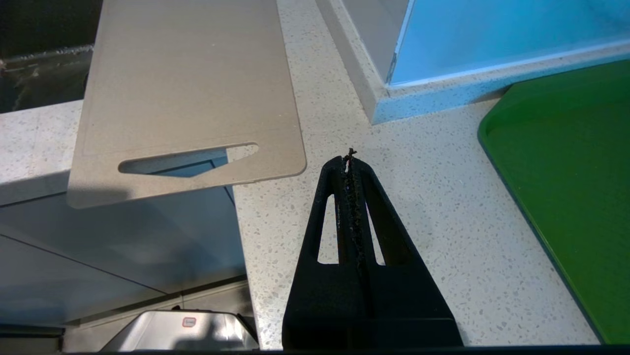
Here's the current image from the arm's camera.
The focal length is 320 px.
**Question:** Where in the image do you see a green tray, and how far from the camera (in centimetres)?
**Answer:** (571, 167), 46.2 cm

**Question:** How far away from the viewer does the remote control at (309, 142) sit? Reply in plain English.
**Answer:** The camera can't see the remote control from here.

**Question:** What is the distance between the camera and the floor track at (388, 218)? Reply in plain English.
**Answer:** This photo doesn't show any floor track.

